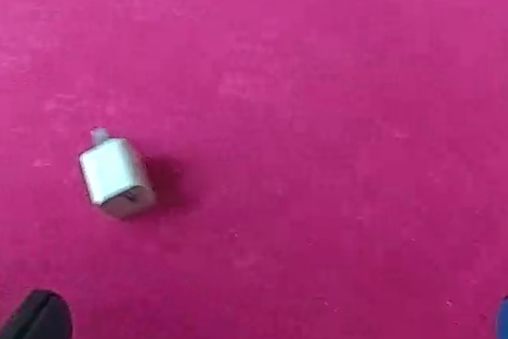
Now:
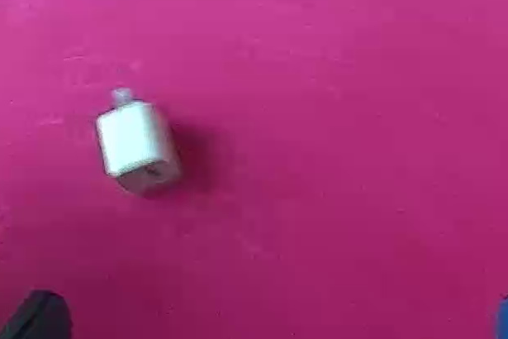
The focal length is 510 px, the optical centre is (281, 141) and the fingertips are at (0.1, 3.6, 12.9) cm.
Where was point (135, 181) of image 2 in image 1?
[118, 208]
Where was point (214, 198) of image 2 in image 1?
[193, 219]
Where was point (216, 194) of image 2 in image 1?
[194, 215]
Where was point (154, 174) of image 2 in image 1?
[134, 201]
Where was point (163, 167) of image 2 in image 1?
[141, 193]
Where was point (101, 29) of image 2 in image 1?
[76, 78]
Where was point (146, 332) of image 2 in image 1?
out of view
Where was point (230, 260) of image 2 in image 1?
[209, 270]
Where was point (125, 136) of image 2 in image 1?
[105, 169]
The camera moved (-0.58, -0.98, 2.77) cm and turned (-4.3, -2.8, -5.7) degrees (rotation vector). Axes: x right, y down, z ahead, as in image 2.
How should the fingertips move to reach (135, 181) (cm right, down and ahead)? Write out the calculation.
Match in image 1: (118, 208)
Lens distortion: small
With the camera's turn undone = (118, 208) rotated by (4.3, 2.8, 5.7) degrees = (142, 154)
Shift in y = 154 - 181 = -27 px
Pixels from centre = 154 - 141 = 13 px
Depth = (focal length * move down - pixels from centre * move ahead) / shift = (510 * (-0.98) - 13 * 2.77) / (-27) = (-499.8 - 36.01) / (-27) = -535.81 / (-27) = 19.8 cm
Right of the camera ≈ -5.9 cm
Down from the camera ≈ 1.6 cm
From the fingertips = (right, down, depth) - fingertips = (-5.9, 1.6, 19.8) - (0.1, 3.6, 12.9) = (-6.0, -2.0, 6.9) cm
Between the fingers? no
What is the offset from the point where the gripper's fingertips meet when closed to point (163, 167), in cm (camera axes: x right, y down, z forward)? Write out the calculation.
Match in image 1: (141, 193)
Lens distortion: small
With the camera's turn undone = (141, 193) rotated by (4.3, 2.8, 5.7) degrees = (165, 142)
Shift in y = 142 - 167 = -25 px
Pixels from centre = 142 - 141 = 1 px
Depth = (focal length * move down - pixels from centre * move ahead) / shift = (510 * (-0.98) - 1 * 2.77) / (-25) = (-499.8 - 2.77) / (-25) = -502.57 / (-25) = 20.1 cm
Right of the camera = (x - centre x) * depth / focal length = (163 - 281) * 20.1 / 510 = -4.7 cm
Down from the camera = (y - centre y) * depth / focal length = (167 - 141) * 20.1 / 510 = 1.0 cm
From the fingertips = (right, down, depth) - fingertips = (-4.7, 1.0, 20.1) - (0.1, 3.6, 12.9) = (-4.8, -2.6, 7.2) cm
Between the fingers? no
